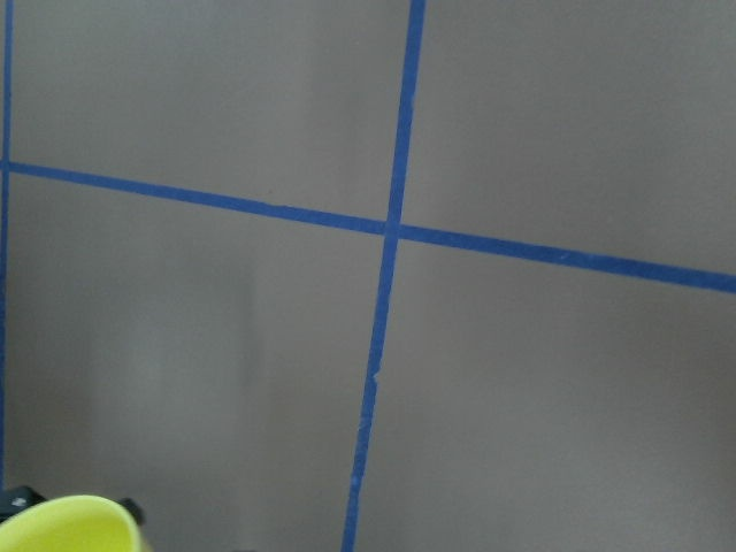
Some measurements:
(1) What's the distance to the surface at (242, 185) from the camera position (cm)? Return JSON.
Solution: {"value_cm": 39.9}
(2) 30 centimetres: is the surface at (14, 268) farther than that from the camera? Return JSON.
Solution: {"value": true}
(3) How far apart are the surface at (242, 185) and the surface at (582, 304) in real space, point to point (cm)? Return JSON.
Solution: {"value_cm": 25.2}
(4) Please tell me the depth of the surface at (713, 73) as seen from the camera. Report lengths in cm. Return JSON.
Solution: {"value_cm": 27.6}
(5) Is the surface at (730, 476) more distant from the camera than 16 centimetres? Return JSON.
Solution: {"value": true}
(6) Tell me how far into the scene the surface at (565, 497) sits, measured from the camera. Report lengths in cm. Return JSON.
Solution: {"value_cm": 33.1}
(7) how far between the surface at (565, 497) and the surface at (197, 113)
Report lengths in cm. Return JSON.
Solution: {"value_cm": 37.4}
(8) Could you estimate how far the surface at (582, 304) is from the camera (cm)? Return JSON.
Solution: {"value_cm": 31.5}
